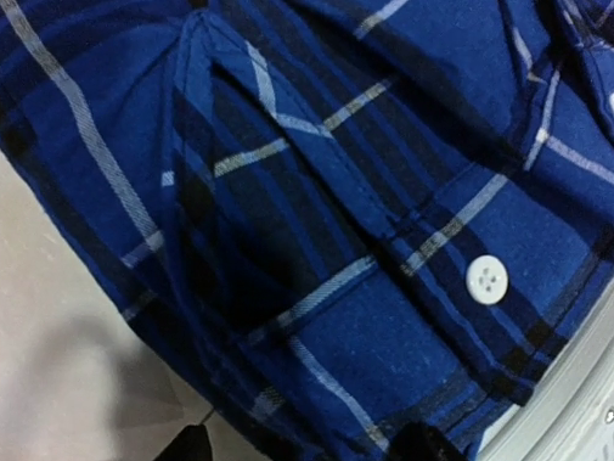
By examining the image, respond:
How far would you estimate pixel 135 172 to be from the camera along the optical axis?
0.080 m

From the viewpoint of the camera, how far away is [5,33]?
0.068 metres

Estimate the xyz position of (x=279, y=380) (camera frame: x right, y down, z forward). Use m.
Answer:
(-0.006, 0.032, 0.085)

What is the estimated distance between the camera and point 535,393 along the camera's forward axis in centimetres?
14.7

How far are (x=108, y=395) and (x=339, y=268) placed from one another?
68 millimetres

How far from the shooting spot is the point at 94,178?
78 millimetres

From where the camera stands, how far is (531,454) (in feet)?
0.485

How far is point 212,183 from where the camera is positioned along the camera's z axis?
8.7cm

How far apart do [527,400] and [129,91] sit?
0.127m

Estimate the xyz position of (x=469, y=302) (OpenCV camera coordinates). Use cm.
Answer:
(4.0, 1.8, 9.5)

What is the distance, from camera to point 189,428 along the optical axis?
0.286 ft

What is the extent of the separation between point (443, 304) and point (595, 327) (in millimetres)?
131

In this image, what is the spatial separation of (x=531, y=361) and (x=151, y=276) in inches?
3.84

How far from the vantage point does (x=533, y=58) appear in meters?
0.103

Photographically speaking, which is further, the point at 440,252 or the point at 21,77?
the point at 440,252

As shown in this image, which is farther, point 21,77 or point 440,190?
point 440,190

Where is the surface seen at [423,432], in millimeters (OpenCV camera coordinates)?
(27, 47, 86)

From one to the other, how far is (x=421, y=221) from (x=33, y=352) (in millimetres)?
104

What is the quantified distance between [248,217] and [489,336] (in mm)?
66

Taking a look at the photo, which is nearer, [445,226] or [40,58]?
[40,58]

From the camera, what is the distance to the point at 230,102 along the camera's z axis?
90mm
